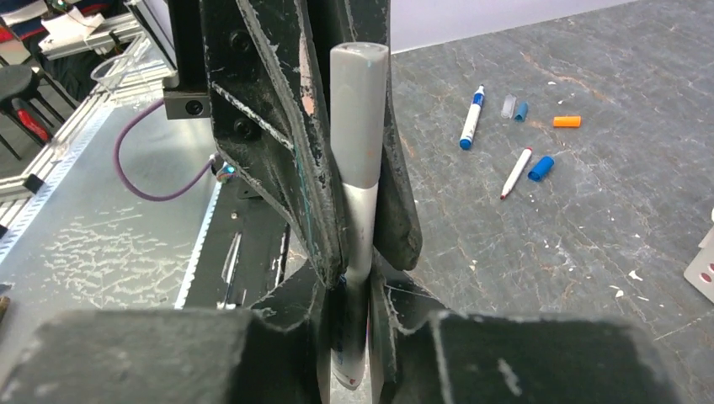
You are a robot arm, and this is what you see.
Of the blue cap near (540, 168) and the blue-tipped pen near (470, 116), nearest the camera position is the blue cap.
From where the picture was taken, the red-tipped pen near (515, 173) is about 42.9 centimetres away.
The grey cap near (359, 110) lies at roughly 8.0 centimetres from the camera.
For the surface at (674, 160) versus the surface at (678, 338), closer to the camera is the surface at (678, 338).
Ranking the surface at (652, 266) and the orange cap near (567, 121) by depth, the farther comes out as the orange cap near (567, 121).
